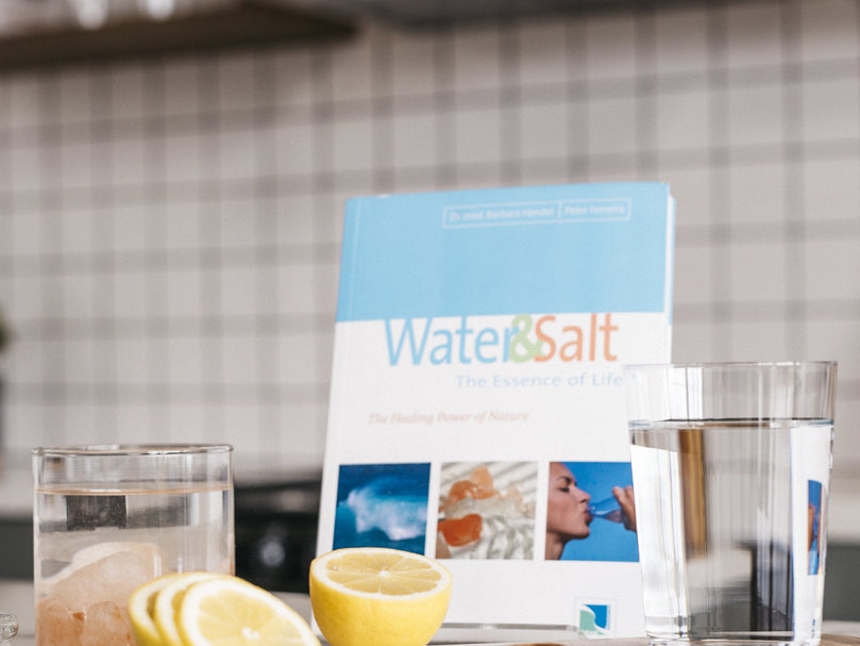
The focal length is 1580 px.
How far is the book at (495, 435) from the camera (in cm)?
96.4
